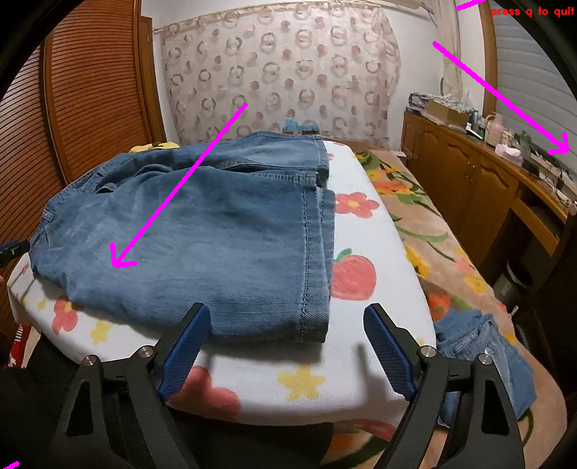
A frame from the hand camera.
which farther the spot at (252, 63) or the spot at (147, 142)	the spot at (252, 63)
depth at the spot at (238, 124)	1.85 m
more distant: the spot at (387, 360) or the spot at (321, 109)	the spot at (321, 109)
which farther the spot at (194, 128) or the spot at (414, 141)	the spot at (194, 128)
